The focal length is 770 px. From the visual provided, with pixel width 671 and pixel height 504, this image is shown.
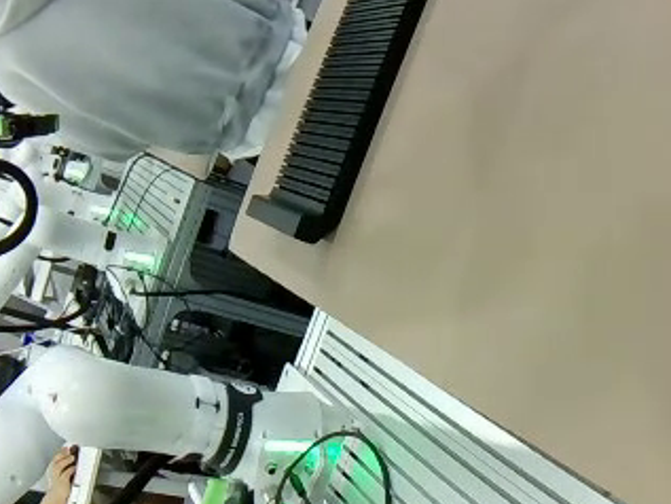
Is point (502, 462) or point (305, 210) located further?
point (305, 210)

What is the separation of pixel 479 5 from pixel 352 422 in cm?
56.2

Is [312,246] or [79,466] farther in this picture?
[79,466]

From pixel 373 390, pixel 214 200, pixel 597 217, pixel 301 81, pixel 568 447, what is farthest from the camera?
pixel 214 200

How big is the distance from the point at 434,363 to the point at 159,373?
0.45 m

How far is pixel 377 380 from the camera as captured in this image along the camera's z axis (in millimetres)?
1000

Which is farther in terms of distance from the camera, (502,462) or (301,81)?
(301,81)

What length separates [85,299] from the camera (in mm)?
2544

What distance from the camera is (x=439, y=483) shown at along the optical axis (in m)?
0.83

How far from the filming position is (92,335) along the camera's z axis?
239.6cm

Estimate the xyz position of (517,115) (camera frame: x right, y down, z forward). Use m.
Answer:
(0.161, -0.123, 0.659)

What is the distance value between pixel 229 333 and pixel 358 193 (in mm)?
1891

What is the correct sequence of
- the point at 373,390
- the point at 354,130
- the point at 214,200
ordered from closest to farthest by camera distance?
the point at 354,130 → the point at 373,390 → the point at 214,200

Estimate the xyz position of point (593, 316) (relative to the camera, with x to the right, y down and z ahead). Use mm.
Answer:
(182, 46, 514)

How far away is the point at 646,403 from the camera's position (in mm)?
452

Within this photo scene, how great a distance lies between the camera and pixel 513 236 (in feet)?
2.02

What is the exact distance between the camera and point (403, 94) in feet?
2.79

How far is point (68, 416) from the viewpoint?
842mm

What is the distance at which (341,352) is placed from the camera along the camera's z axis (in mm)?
1095

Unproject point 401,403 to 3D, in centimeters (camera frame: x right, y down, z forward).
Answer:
(8.0, 18.9, 93.6)

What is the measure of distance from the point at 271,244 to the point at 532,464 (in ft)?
1.56

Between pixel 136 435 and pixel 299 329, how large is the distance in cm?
130.5

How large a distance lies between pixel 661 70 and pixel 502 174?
0.18 meters
